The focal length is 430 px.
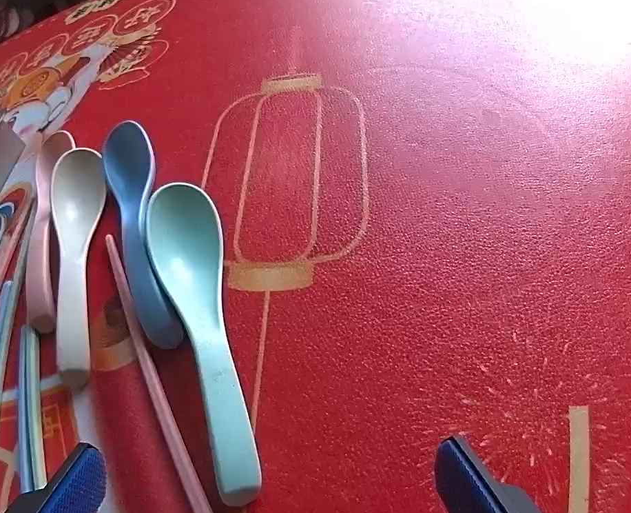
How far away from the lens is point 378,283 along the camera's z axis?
7.16 inches

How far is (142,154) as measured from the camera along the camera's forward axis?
0.226 metres

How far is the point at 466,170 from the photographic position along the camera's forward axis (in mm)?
207

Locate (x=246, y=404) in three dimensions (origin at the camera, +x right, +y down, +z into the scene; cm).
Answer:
(-2.7, 5.9, 16.2)

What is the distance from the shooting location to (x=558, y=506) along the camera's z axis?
12.4cm

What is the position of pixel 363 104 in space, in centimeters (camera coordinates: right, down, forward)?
(3.0, -9.0, 24.1)

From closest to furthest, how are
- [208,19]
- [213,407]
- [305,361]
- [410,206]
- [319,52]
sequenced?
[213,407]
[305,361]
[410,206]
[319,52]
[208,19]

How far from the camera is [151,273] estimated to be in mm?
179

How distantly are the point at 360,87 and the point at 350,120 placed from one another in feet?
0.105

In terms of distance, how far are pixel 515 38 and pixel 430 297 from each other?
0.757 ft

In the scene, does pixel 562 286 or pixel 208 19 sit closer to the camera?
pixel 562 286

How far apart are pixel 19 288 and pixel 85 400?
96mm

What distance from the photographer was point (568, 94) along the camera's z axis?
231 mm

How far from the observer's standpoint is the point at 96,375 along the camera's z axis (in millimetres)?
178

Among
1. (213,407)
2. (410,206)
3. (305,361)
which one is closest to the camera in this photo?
(213,407)

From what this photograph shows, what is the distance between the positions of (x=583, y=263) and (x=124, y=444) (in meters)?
0.227

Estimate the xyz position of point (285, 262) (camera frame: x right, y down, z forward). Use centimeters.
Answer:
(-1.4, 0.3, 19.3)

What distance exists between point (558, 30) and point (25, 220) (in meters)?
0.430

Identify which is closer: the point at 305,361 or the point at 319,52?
the point at 305,361

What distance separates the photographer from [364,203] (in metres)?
0.204

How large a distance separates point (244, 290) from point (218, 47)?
0.717 ft

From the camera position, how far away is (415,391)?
0.156 meters

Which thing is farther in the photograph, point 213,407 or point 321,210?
point 321,210
